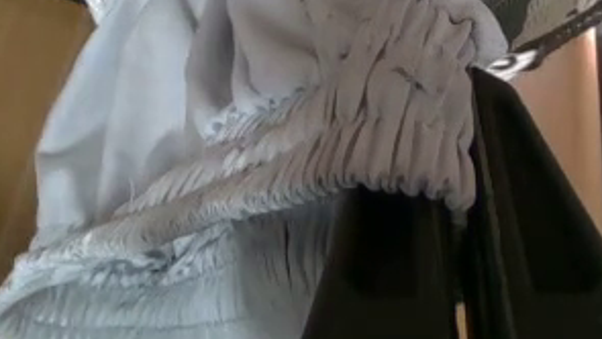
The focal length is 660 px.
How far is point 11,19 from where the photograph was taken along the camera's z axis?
0.757m

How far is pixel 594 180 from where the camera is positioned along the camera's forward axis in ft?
3.343

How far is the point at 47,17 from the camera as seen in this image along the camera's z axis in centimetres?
77.0

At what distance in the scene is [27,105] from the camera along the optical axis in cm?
74.2
